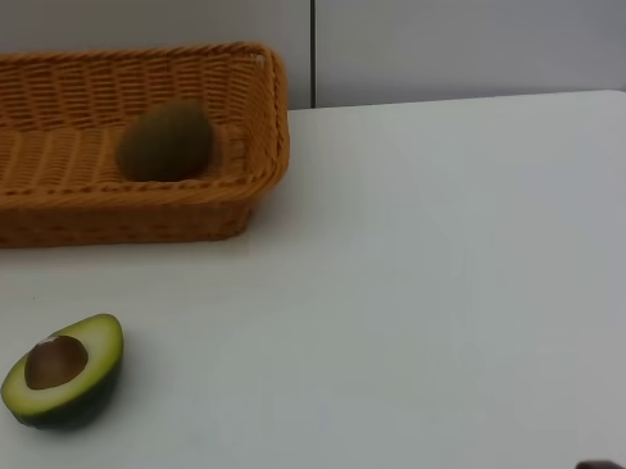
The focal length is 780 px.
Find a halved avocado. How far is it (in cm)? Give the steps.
Location: (63, 369)
Edges: (18, 420), (122, 331)
Apparent span = √((122 − 18)² + (420 − 331)²) = 137 px
True span ≈ 7.8 cm
Distance from the camera = focal length × true span ÷ apparent span = 780 × 7.8 ÷ 137 = 44.4 cm
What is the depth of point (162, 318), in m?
0.51
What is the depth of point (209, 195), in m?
0.49
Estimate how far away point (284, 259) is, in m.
0.54
